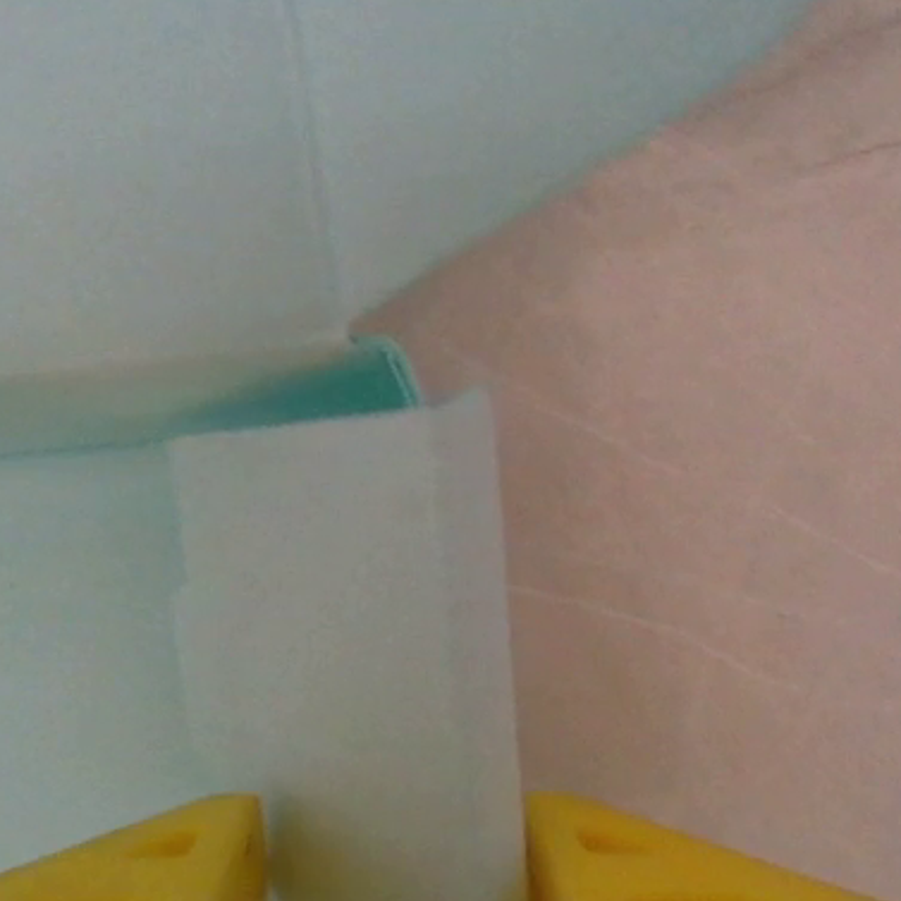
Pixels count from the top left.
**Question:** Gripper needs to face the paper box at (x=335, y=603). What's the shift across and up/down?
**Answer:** left: 0.005 m, up: 0.028 m

